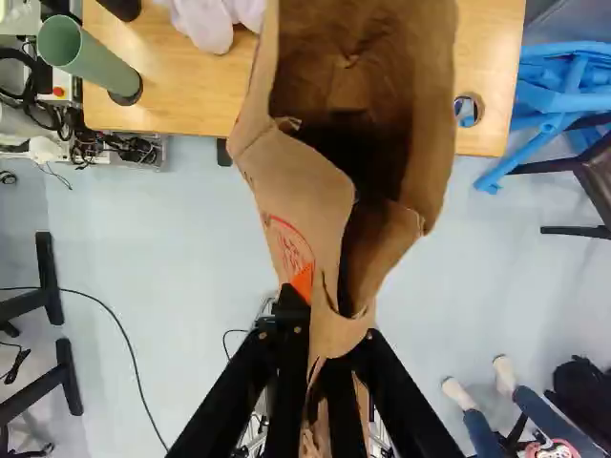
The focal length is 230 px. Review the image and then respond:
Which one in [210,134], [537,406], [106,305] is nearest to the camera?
[210,134]

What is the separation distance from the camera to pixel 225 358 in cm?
146.5

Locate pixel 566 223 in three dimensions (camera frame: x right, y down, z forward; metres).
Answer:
(1.498, -0.087, 1.302)

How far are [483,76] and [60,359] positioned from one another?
8.425ft

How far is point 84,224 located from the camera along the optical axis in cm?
132.5

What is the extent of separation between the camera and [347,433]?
0.266ft

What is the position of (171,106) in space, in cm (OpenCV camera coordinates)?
(-34.9, -32.3, 54.9)

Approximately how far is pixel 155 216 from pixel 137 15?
3.381 ft

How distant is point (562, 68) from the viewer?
1.02 meters

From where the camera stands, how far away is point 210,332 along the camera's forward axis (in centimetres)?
143.6

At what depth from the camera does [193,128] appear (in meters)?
0.56

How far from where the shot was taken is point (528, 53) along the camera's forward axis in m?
0.98

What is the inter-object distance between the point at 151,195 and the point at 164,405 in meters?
1.42

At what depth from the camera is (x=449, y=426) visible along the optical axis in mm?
1537

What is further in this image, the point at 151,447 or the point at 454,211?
the point at 151,447

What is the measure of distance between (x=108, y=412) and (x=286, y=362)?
235.3cm

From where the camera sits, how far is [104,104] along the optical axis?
548 millimetres

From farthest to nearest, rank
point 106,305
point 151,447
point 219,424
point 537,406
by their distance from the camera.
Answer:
point 151,447 → point 106,305 → point 537,406 → point 219,424

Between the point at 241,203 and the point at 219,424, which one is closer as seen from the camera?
the point at 219,424

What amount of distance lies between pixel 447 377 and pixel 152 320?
194.0 cm

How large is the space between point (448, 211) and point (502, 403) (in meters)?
1.41

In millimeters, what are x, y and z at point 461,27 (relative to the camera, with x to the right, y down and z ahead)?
(342, -490, 507)

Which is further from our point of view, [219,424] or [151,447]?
[151,447]
